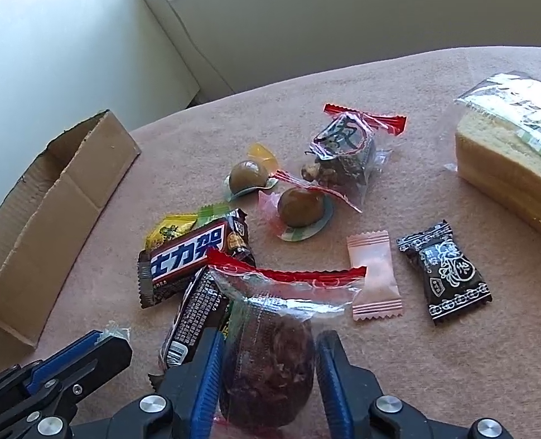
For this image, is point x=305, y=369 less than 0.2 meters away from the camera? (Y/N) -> Y
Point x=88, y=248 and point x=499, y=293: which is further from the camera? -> point x=88, y=248
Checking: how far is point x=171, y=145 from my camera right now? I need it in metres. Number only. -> 0.338
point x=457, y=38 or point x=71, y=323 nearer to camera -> point x=71, y=323
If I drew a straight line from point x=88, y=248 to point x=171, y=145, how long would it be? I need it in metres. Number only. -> 0.132
